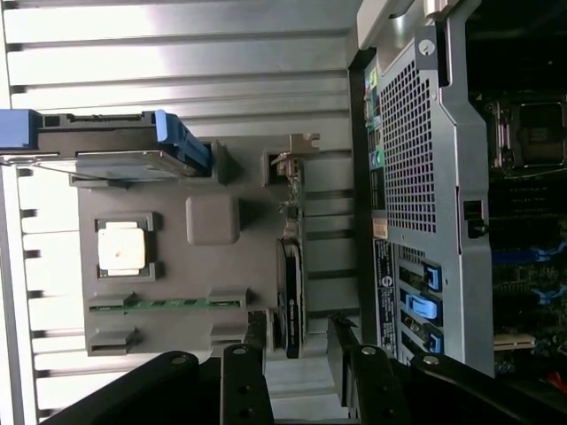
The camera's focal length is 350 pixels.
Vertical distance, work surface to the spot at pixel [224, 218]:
0.144 m
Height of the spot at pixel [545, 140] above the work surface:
0.020 m
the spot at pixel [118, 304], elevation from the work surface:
0.031 m
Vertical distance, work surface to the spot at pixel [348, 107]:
0.000 m
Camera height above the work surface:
0.344 m
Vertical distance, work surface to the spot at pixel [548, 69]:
0.019 m
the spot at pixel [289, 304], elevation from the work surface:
0.080 m
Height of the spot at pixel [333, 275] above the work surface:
0.000 m
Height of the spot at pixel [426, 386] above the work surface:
0.254 m
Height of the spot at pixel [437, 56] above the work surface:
0.151 m
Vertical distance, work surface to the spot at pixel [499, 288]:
0.017 m
